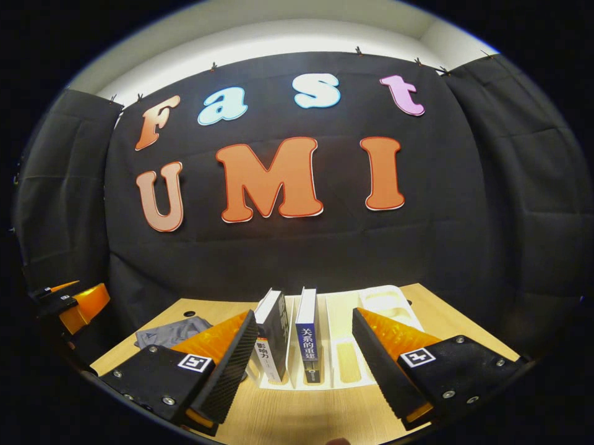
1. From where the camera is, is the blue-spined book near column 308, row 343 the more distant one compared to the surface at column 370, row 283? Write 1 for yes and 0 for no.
0
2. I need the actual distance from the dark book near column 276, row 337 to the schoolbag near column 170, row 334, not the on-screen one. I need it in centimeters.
Estimated: 40 centimeters.
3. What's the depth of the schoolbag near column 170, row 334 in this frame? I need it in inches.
17 inches or so.
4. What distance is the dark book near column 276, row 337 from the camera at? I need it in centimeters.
That's 32 centimeters.
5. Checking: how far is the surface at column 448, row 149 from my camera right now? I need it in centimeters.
The camera is 57 centimeters from the surface at column 448, row 149.
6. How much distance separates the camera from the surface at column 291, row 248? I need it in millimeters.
It's about 674 millimeters away.
